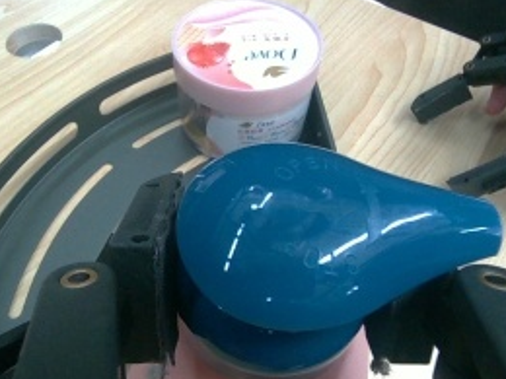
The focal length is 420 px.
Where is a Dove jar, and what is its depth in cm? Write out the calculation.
Pixel: (246, 41)
Opposite edges: (178, 84), (320, 62)
Size in pixels = sqrt((320 - 178)^2 + (84 - 62)^2) = 144 px
True size ≈ 8.9 cm
Depth = focal length * true size / size in pixels = 420 * 8.9 / 144 = 26.0 cm
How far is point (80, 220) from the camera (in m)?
0.274
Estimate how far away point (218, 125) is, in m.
0.270
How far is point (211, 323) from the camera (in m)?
0.076
